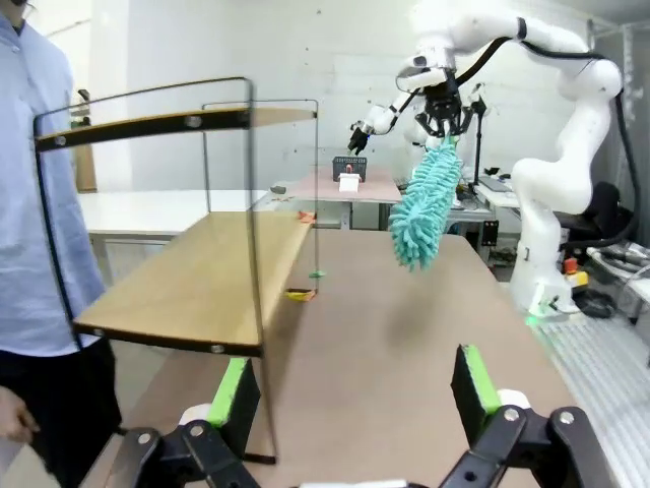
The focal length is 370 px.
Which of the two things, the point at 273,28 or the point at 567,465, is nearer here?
the point at 567,465

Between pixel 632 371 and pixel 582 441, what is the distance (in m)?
0.836

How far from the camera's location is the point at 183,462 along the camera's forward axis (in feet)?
0.291

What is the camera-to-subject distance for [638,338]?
2.365ft

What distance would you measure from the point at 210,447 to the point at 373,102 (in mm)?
3416

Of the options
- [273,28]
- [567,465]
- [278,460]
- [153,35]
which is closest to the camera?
[567,465]

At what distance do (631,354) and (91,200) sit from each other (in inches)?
87.31

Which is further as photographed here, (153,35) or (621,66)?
(621,66)

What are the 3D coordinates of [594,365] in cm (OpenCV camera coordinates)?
(59.3, 23.3, 65.9)

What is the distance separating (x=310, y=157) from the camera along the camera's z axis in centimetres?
333.5

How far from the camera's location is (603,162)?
8.918 feet

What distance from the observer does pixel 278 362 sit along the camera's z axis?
513 mm

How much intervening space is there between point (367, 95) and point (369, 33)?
59.8 cm

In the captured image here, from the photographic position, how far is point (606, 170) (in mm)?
2678

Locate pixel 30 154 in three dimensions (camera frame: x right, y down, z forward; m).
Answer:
(-0.453, -0.163, 0.398)

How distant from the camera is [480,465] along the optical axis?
0.243 feet

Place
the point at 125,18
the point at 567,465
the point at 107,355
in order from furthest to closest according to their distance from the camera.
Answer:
the point at 125,18
the point at 107,355
the point at 567,465

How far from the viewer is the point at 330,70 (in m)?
3.016

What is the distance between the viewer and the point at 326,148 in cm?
330.4

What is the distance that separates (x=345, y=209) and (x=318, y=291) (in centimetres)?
139.7

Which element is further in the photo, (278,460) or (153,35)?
(153,35)

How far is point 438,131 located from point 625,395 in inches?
26.57

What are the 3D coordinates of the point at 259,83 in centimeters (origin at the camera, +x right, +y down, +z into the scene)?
(-67.6, -164.9, 306.5)
